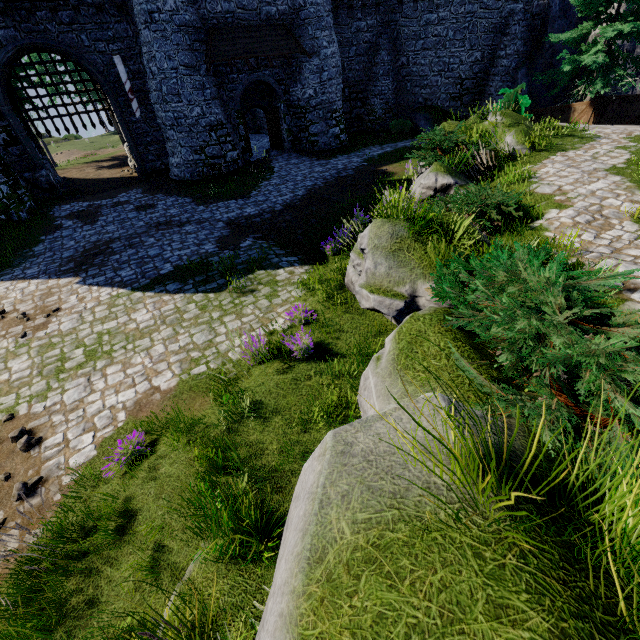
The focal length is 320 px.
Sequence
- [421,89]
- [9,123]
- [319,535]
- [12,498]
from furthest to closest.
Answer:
[421,89], [9,123], [12,498], [319,535]

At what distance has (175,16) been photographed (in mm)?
15133

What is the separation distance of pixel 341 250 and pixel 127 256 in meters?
7.59

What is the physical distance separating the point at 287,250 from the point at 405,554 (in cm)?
1030

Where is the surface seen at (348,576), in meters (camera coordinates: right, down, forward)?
(0.15, 1.33, 1.66)

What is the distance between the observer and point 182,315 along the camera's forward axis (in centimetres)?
849

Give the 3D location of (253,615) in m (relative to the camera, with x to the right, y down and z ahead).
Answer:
(-0.70, 3.09, 3.35)

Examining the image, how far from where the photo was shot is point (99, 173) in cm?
2291

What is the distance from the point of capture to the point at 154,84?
54.2ft

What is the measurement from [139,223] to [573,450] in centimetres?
1647

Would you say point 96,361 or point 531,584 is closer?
point 531,584

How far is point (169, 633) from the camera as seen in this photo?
3275 millimetres

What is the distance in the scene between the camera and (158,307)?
29.0 ft

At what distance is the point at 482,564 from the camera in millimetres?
1507

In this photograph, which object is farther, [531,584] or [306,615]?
[306,615]

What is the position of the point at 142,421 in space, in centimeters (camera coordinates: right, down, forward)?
(-322, 184, 580)

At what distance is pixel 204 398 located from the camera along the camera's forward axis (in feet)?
20.8

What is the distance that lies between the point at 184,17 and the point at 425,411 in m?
21.2

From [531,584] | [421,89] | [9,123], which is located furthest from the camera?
[421,89]

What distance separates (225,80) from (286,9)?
204 inches

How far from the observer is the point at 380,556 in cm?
168

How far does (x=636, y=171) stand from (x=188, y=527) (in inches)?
495
